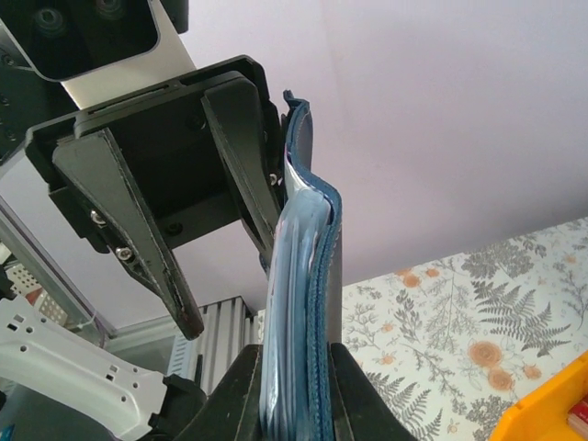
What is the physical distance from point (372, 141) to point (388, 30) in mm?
157

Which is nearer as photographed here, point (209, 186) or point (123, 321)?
point (209, 186)

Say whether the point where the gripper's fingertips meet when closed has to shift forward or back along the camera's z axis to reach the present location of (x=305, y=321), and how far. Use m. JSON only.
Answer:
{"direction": "back", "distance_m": 0.020}

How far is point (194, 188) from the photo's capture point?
181mm

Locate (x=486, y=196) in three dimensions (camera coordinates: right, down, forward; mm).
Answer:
(335, -42, 688)

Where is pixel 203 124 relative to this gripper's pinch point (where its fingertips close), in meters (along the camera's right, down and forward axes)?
(-0.038, -0.074, 0.066)

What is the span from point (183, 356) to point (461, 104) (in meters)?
0.619

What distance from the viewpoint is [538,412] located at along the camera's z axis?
404mm

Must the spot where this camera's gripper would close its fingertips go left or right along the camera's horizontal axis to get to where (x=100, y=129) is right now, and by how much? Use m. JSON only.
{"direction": "left", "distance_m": 0.071}

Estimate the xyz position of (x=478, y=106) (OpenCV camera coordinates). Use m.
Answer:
(0.280, -0.174, 0.600)

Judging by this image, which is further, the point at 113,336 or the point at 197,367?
the point at 113,336

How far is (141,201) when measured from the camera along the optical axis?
129 mm

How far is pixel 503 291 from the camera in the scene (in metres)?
0.604

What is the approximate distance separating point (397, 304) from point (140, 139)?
0.571 meters

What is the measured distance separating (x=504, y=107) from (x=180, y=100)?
0.597 metres

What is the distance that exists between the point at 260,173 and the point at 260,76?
6.0 centimetres

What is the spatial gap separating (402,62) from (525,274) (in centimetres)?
37.8

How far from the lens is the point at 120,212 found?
0.415 feet

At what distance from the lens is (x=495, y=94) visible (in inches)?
23.34

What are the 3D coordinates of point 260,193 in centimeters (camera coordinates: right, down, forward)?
(-1.1, -0.9, 13.2)

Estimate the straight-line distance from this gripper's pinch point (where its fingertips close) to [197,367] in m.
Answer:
0.628

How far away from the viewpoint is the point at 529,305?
0.571 m

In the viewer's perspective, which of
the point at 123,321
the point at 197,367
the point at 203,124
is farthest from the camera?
the point at 123,321

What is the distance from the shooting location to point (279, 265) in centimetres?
8.6

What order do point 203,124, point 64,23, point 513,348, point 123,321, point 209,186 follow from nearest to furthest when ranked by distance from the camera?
point 64,23, point 203,124, point 209,186, point 513,348, point 123,321

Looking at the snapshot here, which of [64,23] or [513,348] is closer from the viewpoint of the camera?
[64,23]

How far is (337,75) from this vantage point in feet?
1.841
